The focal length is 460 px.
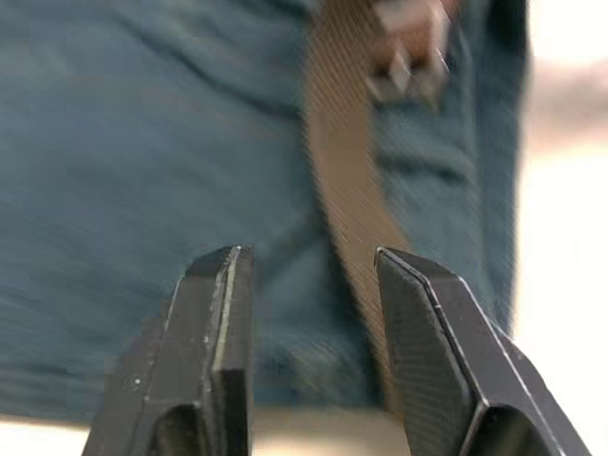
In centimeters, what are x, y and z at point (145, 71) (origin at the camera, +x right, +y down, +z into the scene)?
(-8.2, -8.0, 23.7)

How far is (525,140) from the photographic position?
10.57 inches

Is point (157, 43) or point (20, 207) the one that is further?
point (157, 43)

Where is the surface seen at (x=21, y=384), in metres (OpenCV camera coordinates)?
(-0.094, 0.052, 0.148)

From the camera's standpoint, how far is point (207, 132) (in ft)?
0.724

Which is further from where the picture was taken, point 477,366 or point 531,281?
point 531,281

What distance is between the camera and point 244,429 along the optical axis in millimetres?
62

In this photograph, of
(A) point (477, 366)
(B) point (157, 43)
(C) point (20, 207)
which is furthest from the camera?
(B) point (157, 43)

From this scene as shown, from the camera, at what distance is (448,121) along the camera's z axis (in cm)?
22.5

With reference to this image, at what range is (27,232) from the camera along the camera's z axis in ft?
0.576

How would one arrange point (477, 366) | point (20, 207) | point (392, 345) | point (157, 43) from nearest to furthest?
point (477, 366)
point (392, 345)
point (20, 207)
point (157, 43)

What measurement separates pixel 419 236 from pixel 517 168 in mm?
97

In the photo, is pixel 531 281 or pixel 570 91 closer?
pixel 531 281

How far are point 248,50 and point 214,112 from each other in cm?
5.1

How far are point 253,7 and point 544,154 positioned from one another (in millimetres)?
189

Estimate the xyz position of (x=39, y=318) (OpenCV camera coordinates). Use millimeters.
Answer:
(-94, 32, 159)

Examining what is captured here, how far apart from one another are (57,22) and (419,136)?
198 millimetres

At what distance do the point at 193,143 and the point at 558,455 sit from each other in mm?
194

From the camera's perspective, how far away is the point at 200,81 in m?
0.239

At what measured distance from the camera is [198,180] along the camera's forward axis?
0.204 m

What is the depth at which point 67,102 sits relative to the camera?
8.47 inches

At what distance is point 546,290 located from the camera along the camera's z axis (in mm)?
215

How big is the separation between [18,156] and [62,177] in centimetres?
2.3
